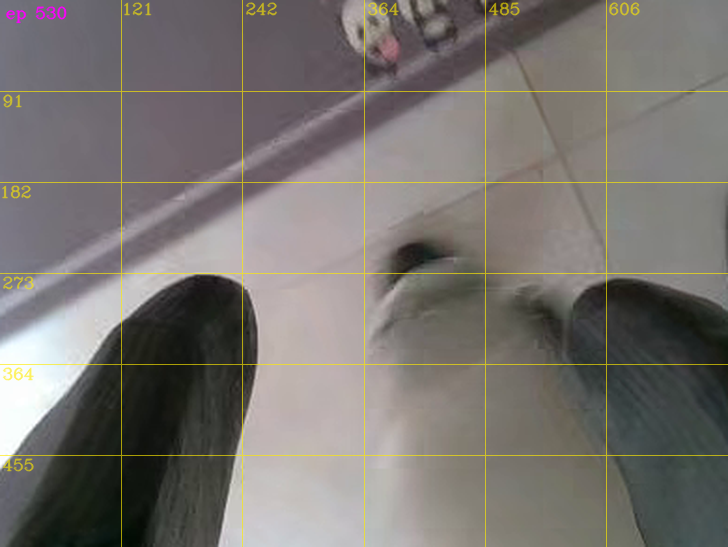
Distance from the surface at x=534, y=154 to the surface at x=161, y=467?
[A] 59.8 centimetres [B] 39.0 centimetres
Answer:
A
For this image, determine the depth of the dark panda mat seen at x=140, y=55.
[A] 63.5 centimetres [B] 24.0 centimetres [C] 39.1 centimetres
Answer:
A
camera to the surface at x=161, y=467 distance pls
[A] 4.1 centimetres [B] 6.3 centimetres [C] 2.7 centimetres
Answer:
B
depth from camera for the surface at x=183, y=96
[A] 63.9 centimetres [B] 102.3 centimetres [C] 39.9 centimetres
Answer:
A
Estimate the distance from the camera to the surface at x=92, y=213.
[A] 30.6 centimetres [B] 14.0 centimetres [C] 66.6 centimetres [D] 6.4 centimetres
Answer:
C
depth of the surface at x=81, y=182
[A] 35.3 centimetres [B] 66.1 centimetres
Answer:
B
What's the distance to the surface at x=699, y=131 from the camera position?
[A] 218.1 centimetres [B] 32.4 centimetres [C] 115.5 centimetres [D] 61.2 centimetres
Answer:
D
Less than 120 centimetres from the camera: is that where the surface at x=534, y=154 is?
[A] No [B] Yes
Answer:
B
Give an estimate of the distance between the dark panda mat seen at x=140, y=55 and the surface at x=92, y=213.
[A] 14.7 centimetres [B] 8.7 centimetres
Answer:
A
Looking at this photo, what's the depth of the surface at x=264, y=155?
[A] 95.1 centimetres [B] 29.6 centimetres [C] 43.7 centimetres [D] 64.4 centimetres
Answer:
D
